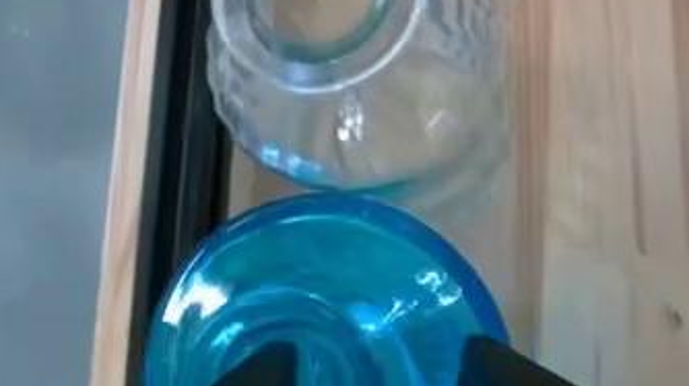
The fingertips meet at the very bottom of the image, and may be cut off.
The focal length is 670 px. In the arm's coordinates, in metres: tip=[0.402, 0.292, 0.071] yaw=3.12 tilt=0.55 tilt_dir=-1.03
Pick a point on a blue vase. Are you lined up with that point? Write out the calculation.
Blue vase: pixel (326, 372)
Where the gripper would land: (392, 370)
Gap right in the image: about -0.009 m
Gap up in the image: about 0.000 m
Image right, in the arm's axes = (cos(yaw), sin(yaw)) = (cos(3.12), sin(3.12)) = (-1.000, 0.022)
Image up, in the arm's axes = (-sin(yaw), cos(yaw)) = (-0.022, -1.000)
Move = gap right * image right + gap up * image up = -0.009 * (-1.000, 0.022) + 0.000 * (-0.022, -1.000) = (0.009, 0.000) m
Target = tip + move = (0.402, 0.292) + (0.009, 0.000) = (0.411, 0.292) m
Length of the move = sqrt(0.009^2 + 0.000^2) = 0.009 m
Lined up (within 0.02 m)? 0.009 < 0.02, so yes
